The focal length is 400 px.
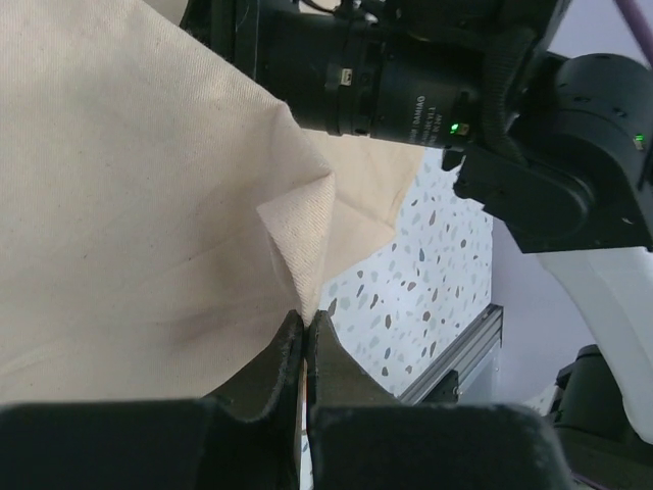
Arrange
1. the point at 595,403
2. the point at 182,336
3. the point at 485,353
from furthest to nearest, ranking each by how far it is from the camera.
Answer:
the point at 485,353 → the point at 595,403 → the point at 182,336

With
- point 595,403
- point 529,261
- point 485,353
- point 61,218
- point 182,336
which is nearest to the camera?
point 61,218

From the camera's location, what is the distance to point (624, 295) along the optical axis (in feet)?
0.660

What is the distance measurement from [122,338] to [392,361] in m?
0.368

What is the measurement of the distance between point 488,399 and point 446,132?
0.787 meters

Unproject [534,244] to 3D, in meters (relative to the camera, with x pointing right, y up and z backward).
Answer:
(0.100, 0.002, -0.197)

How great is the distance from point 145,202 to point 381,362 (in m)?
0.371

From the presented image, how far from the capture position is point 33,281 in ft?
0.745

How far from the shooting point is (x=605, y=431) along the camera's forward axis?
28.6 cm

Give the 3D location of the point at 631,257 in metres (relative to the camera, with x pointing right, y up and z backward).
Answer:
(0.138, -0.004, -0.182)

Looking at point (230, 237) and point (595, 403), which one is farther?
point (595, 403)

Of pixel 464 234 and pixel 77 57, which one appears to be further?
pixel 464 234

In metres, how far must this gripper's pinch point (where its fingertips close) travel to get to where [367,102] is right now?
0.106

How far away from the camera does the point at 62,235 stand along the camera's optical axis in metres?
0.233

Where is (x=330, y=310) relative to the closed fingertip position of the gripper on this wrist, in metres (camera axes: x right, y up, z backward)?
(0.005, -0.042, -0.276)

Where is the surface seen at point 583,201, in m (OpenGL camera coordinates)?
(0.099, 0.018, -0.155)

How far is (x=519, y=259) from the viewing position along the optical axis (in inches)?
28.17

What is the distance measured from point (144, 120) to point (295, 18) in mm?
95

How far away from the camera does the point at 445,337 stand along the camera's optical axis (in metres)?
0.644

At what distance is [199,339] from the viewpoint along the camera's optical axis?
0.259 m

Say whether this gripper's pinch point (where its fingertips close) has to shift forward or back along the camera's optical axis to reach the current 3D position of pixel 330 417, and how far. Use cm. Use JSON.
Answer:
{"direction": "back", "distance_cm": 11.5}

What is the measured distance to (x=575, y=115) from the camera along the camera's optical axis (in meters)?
0.155

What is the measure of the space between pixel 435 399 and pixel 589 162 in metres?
0.563

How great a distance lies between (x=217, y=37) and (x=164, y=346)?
189 millimetres

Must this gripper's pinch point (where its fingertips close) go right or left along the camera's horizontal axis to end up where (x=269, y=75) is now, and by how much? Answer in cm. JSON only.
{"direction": "left", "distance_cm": 2.3}

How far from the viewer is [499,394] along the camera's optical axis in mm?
866

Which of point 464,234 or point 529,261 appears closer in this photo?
point 464,234
